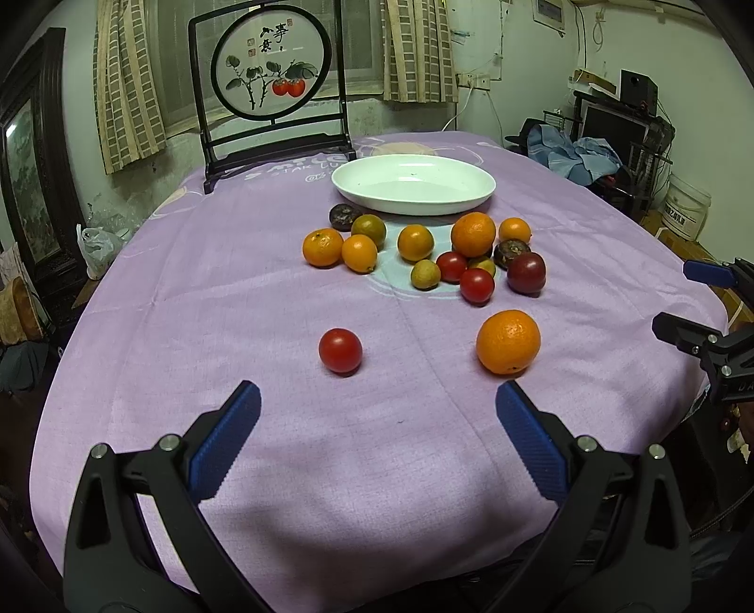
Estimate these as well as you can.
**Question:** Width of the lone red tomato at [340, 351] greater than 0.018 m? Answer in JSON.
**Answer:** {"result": true}

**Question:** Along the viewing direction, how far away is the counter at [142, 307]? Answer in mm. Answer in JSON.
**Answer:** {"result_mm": 252}

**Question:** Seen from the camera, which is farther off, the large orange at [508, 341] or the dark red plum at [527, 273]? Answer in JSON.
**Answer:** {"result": "dark red plum"}

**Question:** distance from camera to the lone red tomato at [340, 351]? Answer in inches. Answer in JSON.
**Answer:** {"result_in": 7.2}

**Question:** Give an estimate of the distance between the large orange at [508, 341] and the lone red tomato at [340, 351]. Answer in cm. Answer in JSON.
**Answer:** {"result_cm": 10.6}

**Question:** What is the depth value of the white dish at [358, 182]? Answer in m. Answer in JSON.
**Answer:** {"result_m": 0.459}

